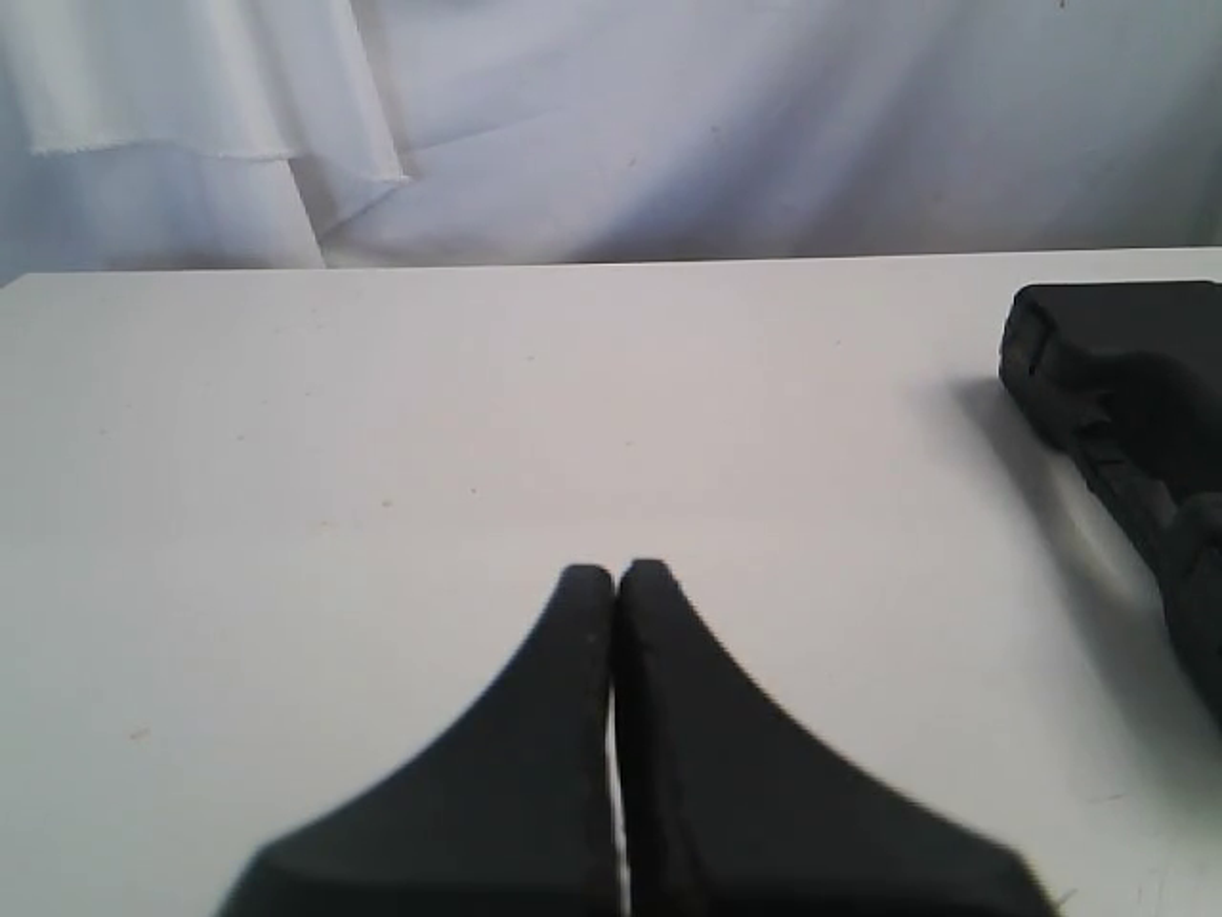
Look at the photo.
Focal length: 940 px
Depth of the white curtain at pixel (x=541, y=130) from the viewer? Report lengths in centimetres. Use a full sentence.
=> The camera's distance to the white curtain at pixel (x=541, y=130) comes out to 80.2 centimeters.
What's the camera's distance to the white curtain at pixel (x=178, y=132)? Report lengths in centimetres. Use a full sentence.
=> Looking through the camera, the white curtain at pixel (x=178, y=132) is about 77.4 centimeters away.
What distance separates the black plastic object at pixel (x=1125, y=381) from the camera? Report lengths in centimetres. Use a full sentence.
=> The camera depth at the black plastic object at pixel (x=1125, y=381) is 42.8 centimeters.
